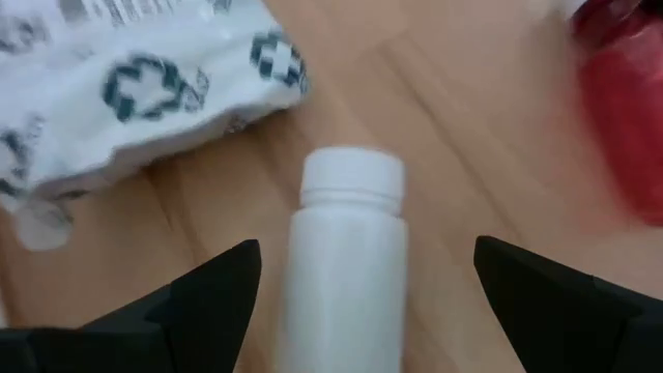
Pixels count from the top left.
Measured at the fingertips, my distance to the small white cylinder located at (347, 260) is 15 mm.
